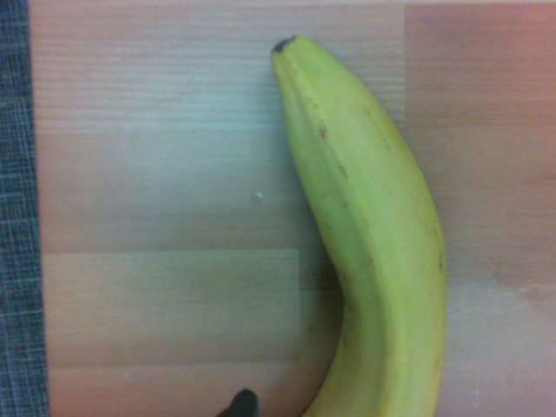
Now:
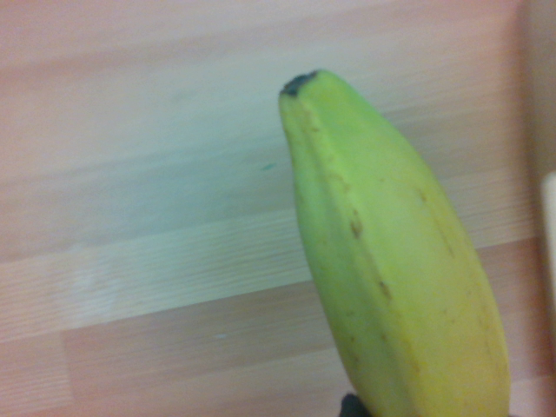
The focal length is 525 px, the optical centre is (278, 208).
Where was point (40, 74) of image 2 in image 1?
out of view
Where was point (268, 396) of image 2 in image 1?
out of view
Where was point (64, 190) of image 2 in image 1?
out of view
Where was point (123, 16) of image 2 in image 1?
out of view
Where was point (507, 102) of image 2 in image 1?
out of view
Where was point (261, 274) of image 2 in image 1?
out of view
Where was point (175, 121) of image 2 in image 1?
out of view
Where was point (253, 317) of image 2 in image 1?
out of view
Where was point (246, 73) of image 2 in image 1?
out of view
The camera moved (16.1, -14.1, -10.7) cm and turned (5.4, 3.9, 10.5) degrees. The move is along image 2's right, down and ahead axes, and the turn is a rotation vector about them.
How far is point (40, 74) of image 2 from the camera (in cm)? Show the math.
In image 1: out of view, so can't triangulate
Estimated depth ≈ 29.0 cm
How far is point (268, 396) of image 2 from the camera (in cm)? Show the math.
In image 1: out of view, so can't triangulate
Estimated depth ≈ 30.0 cm
